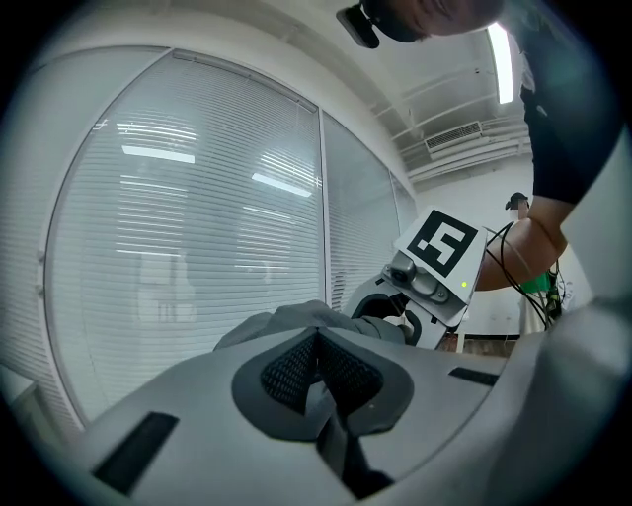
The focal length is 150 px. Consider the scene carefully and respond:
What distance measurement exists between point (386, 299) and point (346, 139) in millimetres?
1240

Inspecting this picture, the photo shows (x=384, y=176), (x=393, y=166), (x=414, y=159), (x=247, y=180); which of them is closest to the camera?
(x=247, y=180)

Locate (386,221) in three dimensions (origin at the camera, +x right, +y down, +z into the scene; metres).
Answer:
(0.599, -0.278, 1.189)

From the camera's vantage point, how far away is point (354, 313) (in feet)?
0.602

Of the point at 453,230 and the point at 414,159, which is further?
the point at 414,159

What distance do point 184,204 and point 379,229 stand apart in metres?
1.153

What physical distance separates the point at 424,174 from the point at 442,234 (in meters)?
2.753

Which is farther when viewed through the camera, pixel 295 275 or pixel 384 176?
pixel 384 176

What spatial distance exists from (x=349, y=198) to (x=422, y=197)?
2.043 meters

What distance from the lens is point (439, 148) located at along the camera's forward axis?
151.1 cm

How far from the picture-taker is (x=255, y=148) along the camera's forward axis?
1.708ft

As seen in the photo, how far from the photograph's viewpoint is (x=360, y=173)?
1020 millimetres

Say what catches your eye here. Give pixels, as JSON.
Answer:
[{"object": "grey cloth", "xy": [296, 322]}]

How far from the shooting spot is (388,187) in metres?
1.355

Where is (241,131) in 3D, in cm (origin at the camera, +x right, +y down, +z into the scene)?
(-31.5, -51.6, 48.2)

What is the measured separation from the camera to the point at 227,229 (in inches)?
17.59

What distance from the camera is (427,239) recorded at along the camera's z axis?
0.129 metres

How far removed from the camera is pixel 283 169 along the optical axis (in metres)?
0.601
